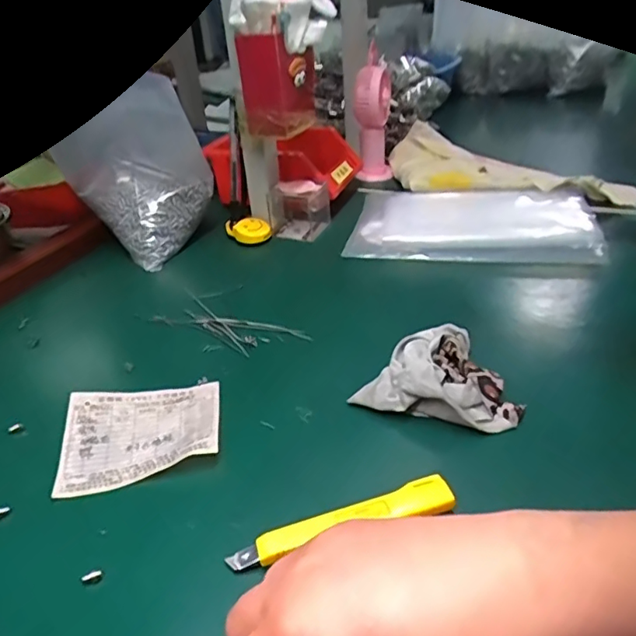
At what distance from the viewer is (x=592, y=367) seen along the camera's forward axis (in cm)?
50.6

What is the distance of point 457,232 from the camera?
593mm

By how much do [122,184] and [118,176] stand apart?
0.057 ft

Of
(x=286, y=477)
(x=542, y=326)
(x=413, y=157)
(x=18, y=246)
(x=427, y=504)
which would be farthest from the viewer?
(x=413, y=157)

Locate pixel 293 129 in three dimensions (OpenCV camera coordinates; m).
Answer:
(-0.026, -0.198, 0.583)

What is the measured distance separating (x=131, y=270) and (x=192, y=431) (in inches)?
11.42

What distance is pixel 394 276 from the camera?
1.920ft

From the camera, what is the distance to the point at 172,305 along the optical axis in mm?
548

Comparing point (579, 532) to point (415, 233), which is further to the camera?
point (415, 233)

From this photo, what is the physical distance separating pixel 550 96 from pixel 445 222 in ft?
3.044

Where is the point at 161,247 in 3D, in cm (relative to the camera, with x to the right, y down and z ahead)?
(-17.8, -8.0, 62.8)

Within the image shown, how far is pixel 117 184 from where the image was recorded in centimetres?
63.3

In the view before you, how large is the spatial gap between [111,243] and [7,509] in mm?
371

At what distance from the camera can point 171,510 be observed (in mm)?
335

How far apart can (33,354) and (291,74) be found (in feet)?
1.208

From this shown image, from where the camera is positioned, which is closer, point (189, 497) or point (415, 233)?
point (189, 497)

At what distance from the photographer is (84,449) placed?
1.260ft

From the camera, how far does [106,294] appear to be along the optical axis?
22.64 inches

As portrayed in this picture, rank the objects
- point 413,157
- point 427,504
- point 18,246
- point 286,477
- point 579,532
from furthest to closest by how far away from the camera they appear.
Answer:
1. point 413,157
2. point 18,246
3. point 286,477
4. point 427,504
5. point 579,532

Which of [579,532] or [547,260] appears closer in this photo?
[579,532]

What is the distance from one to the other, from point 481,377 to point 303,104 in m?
0.372

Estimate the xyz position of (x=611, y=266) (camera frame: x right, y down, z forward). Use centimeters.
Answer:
(28.6, -5.0, 54.0)

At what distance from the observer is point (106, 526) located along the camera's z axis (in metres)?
0.331
